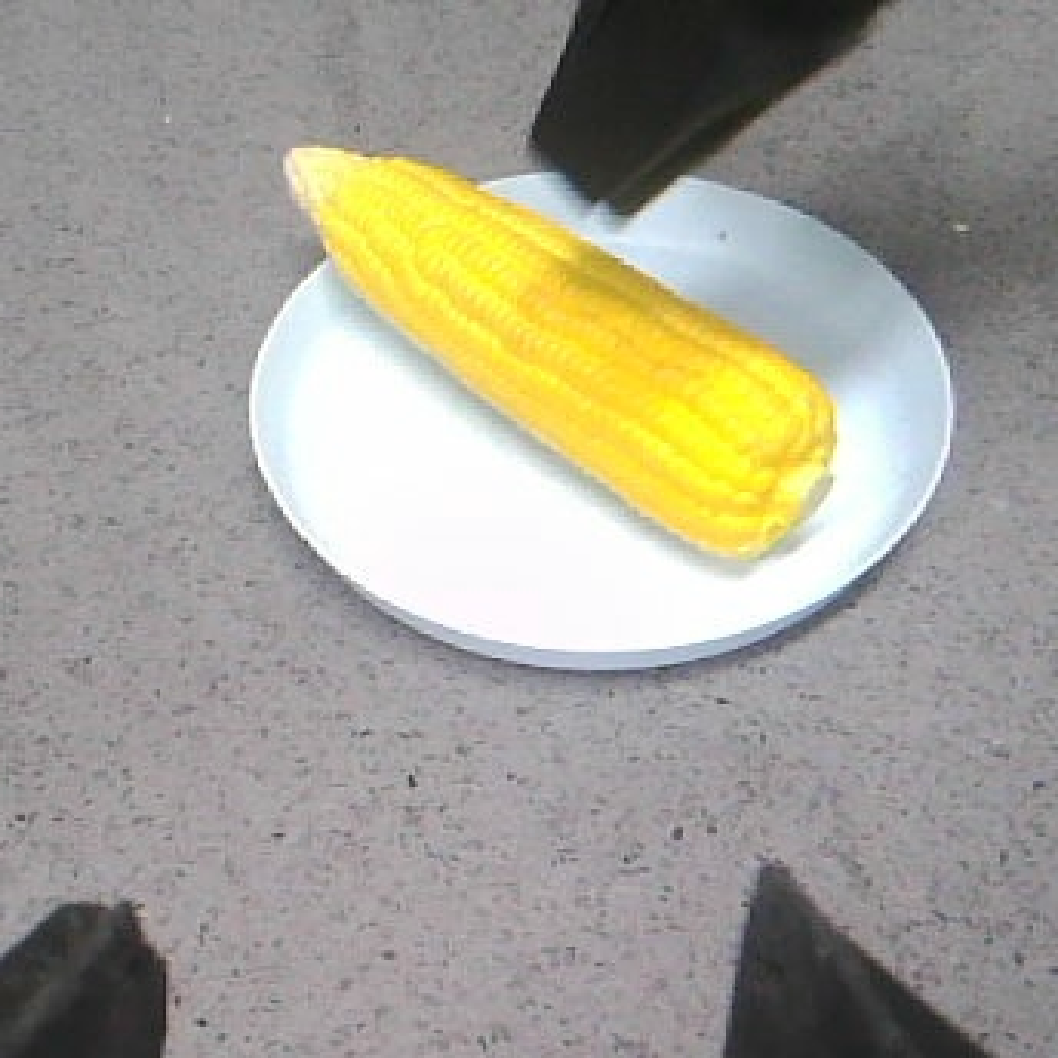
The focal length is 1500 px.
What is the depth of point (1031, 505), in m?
0.39
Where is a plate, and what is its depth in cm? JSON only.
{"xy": [432, 505], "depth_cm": 39.7}
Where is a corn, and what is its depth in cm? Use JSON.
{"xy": [644, 385], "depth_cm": 36.1}
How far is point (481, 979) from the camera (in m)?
0.32
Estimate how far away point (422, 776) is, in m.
0.35
